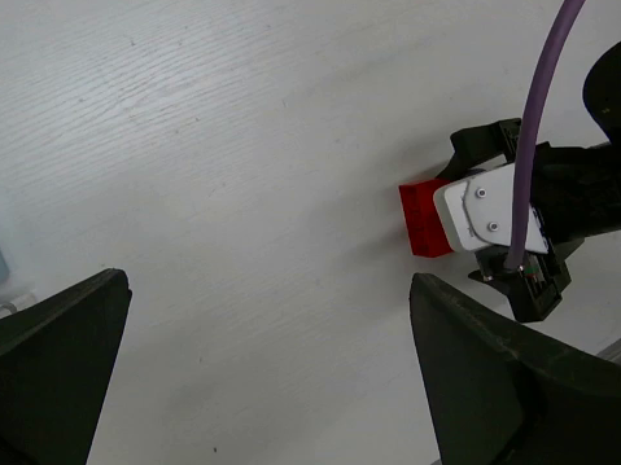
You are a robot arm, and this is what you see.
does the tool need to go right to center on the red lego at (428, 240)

Yep

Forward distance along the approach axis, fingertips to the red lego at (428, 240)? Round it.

The axial distance from the jaws to the red lego at (428, 240) is 18 cm.

